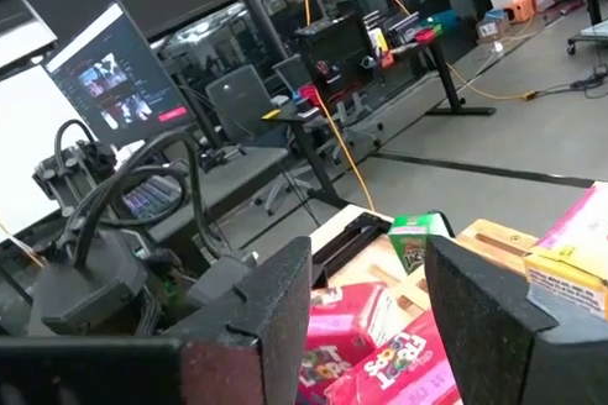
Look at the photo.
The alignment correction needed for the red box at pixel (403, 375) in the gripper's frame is 2 cm to the right and 8 cm down.
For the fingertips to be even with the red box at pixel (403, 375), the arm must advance 3 cm.
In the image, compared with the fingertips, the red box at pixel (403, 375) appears lower.
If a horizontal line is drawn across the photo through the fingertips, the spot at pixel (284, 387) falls below it.
